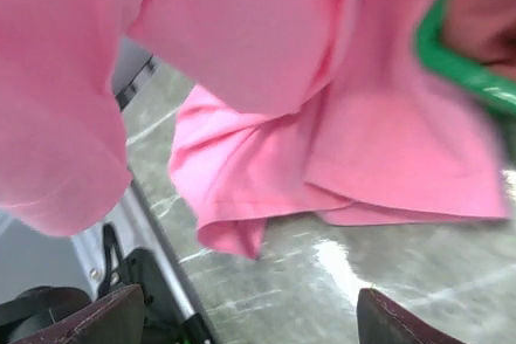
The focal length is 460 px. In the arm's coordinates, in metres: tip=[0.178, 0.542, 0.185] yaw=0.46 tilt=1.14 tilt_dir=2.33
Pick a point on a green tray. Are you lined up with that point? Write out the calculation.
Green tray: pixel (508, 97)
Going straight down, the gripper lands at: (400, 312)
Error right in the image: about 0.074 m
Error up in the image: about 0.100 m
Image right, in the arm's axes = (cos(yaw), sin(yaw)) = (cos(0.46), sin(0.46)) = (0.896, 0.444)
Image up, in the arm's axes = (-sin(yaw), cos(yaw)) = (-0.444, 0.896)
Move = error right * image right + error up * image up = 0.074 * (0.896, 0.444) + 0.100 * (-0.444, 0.896) = (0.022, 0.122) m
New position = tip + move = (0.178, 0.542) + (0.022, 0.122) = (0.200, 0.664) m
Length of the move = sqrt(0.022^2 + 0.122^2) = 0.124 m
Lined up (within 0.02 m)? 0.124 >= 0.02, so no
